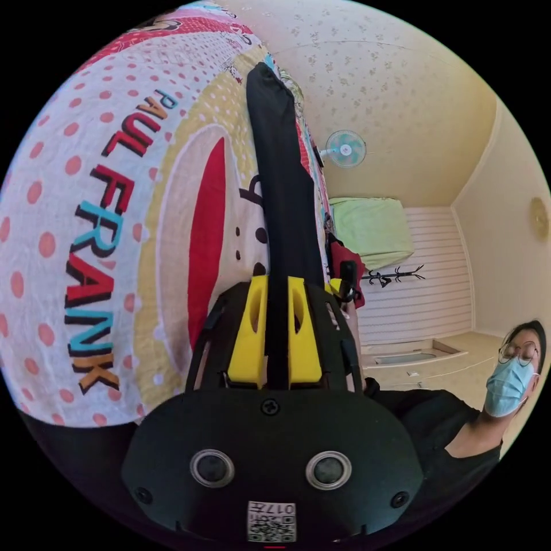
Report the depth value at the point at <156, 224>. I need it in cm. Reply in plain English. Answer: The point at <156, 224> sits 7.4cm from the camera.
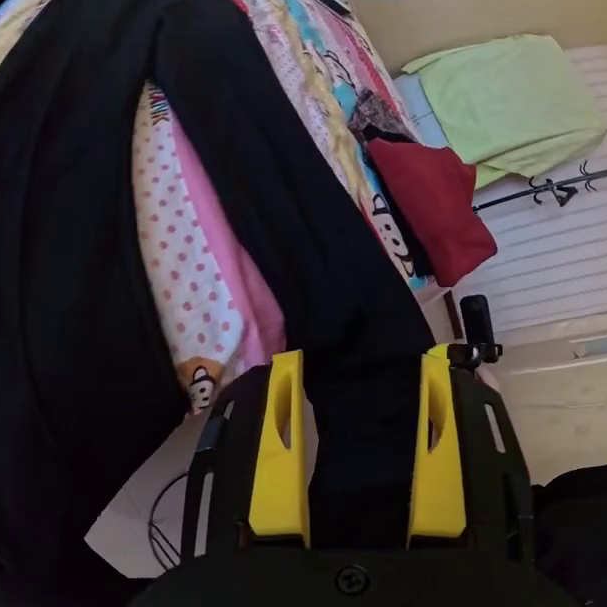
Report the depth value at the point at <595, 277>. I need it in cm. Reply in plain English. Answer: The point at <595, 277> sits 154.6cm from the camera.
